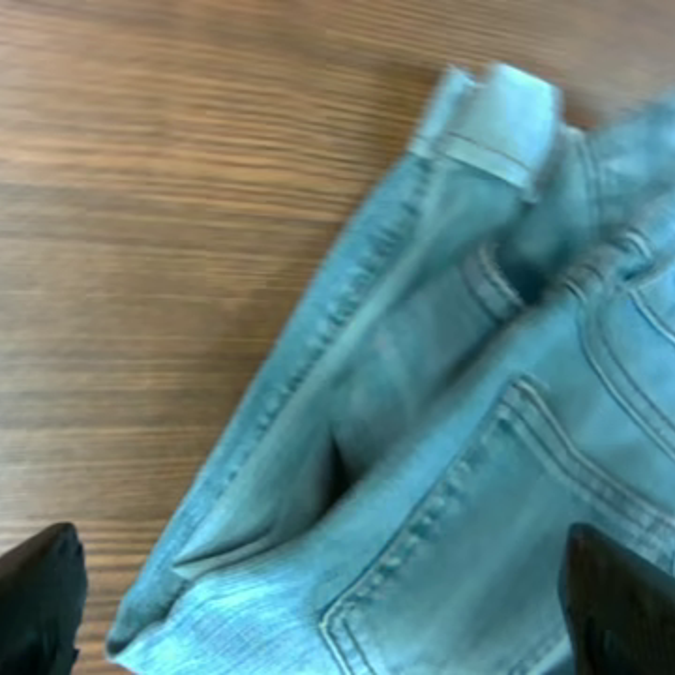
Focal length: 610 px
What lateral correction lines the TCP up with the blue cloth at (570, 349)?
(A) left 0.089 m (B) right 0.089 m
B
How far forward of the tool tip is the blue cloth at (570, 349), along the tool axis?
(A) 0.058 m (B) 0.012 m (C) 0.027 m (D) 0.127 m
D
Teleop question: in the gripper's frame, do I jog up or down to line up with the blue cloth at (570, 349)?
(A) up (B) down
B
